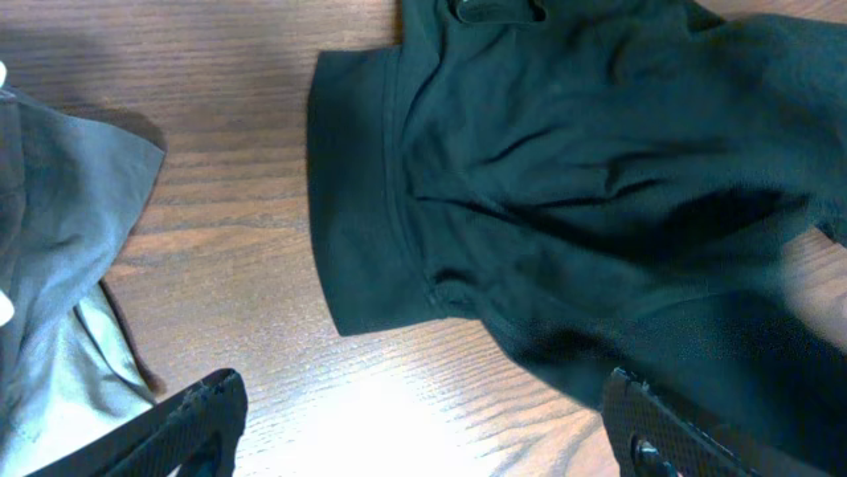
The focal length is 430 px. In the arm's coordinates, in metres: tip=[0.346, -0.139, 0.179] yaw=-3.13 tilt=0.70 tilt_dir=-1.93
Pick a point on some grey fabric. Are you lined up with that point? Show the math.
Grey fabric: at (77, 166)
Where the gripper would land if lowered vertically: (336, 345)
Gap right in the image ~ -0.135 m
Gap up in the image ~ 0.088 m
Image right, in the arm's axes = (cos(yaw), sin(yaw)) = (cos(-3.13), sin(-3.13)) = (-1.000, -0.012)
Image up, in the arm's axes = (-sin(yaw), cos(yaw)) = (0.012, -1.000)
Move = gap right * image right + gap up * image up = -0.135 * (-1.000, -0.012) + 0.088 * (0.012, -1.000) = (0.136, -0.086) m
Target = tip + move = (0.346, -0.139) + (0.136, -0.086) = (0.482, -0.225) m
Distance to move = sqrt(0.136**2 + (-0.086)**2) = 0.161 m
Lined up (within 0.02 m)? 0.161 >= 0.02, so no
